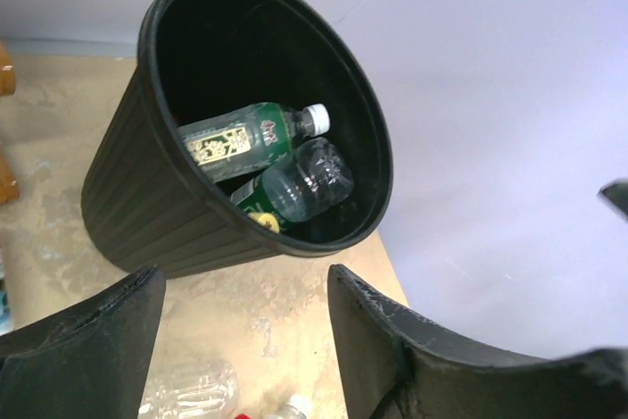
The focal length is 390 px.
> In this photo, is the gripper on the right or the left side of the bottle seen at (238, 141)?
right
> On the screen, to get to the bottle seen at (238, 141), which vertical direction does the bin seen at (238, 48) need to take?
down
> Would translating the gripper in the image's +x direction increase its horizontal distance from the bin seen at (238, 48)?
yes
